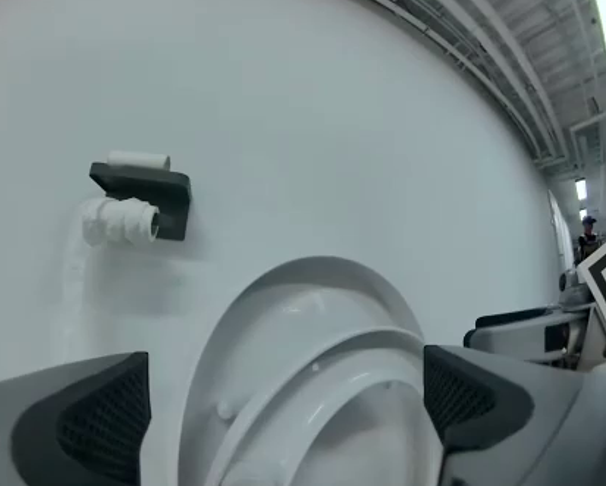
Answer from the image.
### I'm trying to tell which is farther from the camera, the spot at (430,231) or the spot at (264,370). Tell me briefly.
The spot at (430,231), it's more distant.

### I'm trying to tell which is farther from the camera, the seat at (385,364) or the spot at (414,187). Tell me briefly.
The spot at (414,187), it's more distant.

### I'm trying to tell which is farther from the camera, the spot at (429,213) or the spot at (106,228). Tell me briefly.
The spot at (429,213), it's more distant.

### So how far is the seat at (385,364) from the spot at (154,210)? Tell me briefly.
35.7 cm or so.

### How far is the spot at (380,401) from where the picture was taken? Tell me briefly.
About 26.1 cm from the camera.

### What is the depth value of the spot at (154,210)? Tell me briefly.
About 28.9 cm.

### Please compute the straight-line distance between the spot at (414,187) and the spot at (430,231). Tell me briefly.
Approximately 15.7 cm.

